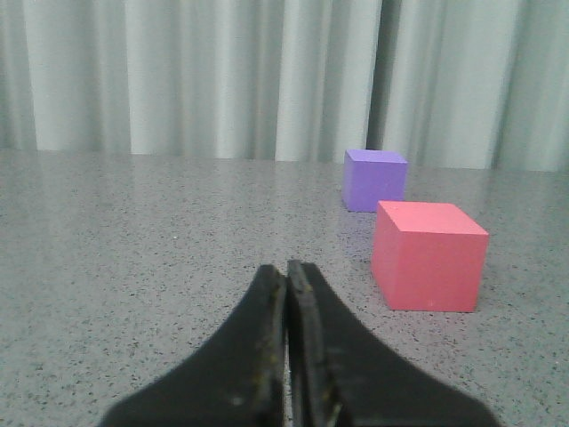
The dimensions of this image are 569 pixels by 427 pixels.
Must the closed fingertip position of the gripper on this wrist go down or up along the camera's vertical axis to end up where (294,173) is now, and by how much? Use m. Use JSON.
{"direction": "up", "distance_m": 0.066}

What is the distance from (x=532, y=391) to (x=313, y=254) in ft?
0.620

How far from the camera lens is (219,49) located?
638mm

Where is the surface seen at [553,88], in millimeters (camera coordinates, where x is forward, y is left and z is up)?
(695, -421, 168)

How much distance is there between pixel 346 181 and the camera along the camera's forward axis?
1.682ft

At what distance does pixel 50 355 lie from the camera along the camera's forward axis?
0.246 metres

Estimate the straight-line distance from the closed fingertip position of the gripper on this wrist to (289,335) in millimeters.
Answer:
7

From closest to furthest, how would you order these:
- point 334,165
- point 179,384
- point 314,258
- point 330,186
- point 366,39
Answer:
point 179,384 < point 314,258 < point 330,186 < point 366,39 < point 334,165

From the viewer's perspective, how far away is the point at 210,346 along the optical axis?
0.243 feet

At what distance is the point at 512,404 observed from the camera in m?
0.232

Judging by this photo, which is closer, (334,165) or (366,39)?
(366,39)

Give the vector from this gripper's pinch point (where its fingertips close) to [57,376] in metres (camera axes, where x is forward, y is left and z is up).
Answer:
(0.115, 0.118, -0.061)

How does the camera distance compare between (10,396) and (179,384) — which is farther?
(10,396)

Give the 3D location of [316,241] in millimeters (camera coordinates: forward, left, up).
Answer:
(411, -29, -43)

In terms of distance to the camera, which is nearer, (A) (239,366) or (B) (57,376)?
(A) (239,366)

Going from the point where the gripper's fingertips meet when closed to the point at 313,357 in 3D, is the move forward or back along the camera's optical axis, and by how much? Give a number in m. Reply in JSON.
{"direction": "back", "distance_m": 0.045}

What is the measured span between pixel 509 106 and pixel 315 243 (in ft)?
1.622

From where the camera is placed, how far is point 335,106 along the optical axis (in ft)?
2.225

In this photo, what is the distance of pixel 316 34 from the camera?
0.643 m

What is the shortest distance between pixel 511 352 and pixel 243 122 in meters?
0.507

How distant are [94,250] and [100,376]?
0.157 metres

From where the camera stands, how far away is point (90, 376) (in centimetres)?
23.2

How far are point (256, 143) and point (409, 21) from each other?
28.7cm

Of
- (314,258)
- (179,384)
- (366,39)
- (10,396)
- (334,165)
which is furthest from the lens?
(334,165)

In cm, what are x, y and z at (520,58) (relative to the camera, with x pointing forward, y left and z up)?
(68.8, -36.6, 21.3)

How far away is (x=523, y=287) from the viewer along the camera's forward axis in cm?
35.1

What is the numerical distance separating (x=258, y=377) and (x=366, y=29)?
2.076ft
